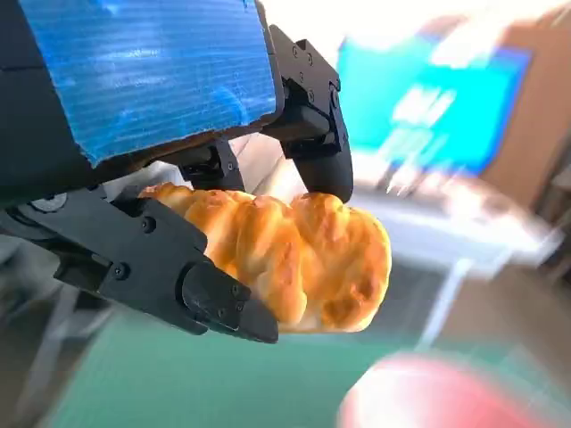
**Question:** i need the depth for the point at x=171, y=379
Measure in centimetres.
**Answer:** 37.4 cm.

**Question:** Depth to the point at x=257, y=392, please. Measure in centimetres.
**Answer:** 38.1 cm.

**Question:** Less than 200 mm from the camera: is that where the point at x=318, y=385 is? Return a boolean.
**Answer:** False

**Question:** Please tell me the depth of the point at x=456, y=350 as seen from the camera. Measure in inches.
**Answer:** 21.0 in.

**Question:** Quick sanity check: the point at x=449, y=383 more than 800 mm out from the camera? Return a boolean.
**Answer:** False

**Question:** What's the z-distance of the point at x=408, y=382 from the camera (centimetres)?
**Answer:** 32.1 cm.

